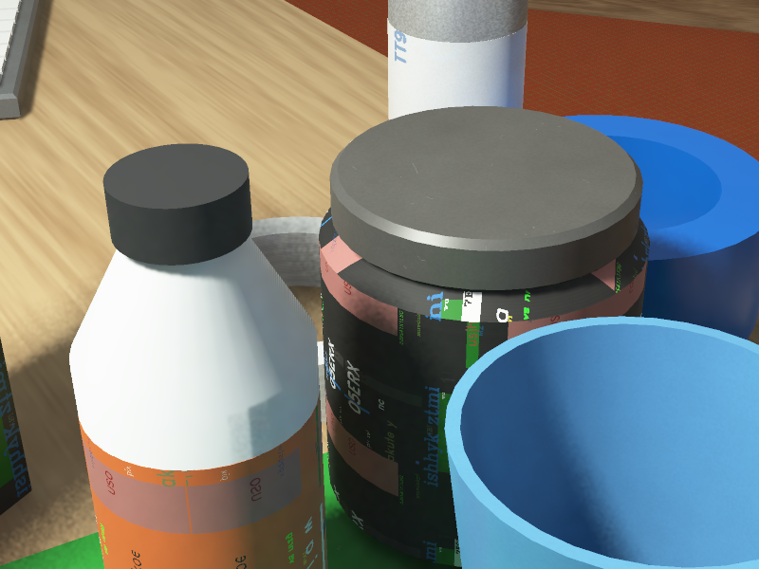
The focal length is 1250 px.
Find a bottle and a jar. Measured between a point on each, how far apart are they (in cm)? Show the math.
Bottle: pixel (197, 378), depth ≈ 25.7 cm
Jar: pixel (455, 284), depth ≈ 30.3 cm
Offset in the image plane ≈ 5.9 cm
Depth offset = 30.3 - 25.7 = 4.6 cm
Straight-line distance = √(offset in the image plane² + depth offset²) = √(5.9² + 4.6²) = 7.5 cm
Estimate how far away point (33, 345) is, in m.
0.456
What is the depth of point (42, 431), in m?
0.413
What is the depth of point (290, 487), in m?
0.280
